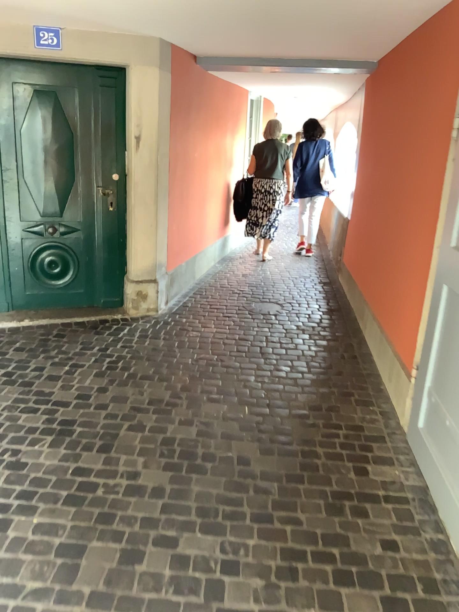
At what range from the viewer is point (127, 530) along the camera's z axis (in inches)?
77.1

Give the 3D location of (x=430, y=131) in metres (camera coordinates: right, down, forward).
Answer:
(1.05, -0.87, 2.65)

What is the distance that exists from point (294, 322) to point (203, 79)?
235 cm

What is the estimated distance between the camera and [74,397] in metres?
2.90

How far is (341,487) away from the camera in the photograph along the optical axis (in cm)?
225

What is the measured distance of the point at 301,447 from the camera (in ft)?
8.31

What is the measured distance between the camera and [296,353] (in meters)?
3.61

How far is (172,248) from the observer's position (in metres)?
4.39

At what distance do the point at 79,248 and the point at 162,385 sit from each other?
1.54 meters

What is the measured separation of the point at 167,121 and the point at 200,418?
7.69ft

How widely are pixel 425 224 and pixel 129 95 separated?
237 cm

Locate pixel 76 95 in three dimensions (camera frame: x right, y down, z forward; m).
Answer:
(-1.11, -1.48, 3.72)

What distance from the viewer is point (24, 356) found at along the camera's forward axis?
3377 millimetres

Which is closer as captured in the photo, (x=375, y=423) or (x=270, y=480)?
(x=270, y=480)

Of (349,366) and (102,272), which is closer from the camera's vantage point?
(349,366)

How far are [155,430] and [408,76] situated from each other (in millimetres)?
2551

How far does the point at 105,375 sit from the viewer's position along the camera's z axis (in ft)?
10.4

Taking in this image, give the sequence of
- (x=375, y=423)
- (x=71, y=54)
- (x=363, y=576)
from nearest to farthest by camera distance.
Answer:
(x=363, y=576)
(x=375, y=423)
(x=71, y=54)

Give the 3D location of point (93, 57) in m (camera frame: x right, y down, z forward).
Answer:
(-0.93, -1.66, 3.51)

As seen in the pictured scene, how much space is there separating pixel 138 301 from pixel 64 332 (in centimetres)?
64

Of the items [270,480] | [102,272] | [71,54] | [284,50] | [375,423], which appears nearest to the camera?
[270,480]

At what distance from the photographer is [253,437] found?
2.60 m

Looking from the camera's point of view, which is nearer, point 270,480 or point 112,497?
point 112,497
